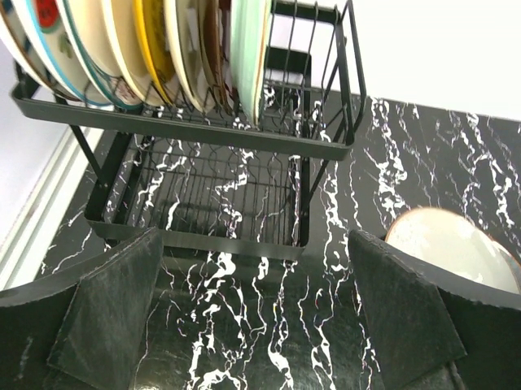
In the direction the gripper is pointing, how far off is the dish rack at x=183, y=172?
a) 148.3 cm b) 85.1 cm c) 28.1 cm d) 48.9 cm
c
What is the distance that the fingertips are from the plate at x=118, y=14?
a) 32.5 cm b) 18.4 cm c) 5.9 cm d) 10.4 cm
b
If I wanted my jaws lined up with the dish rack at x=183, y=172, how far would I slide sideways?
a) left by 12.6 cm b) right by 12.6 cm
a
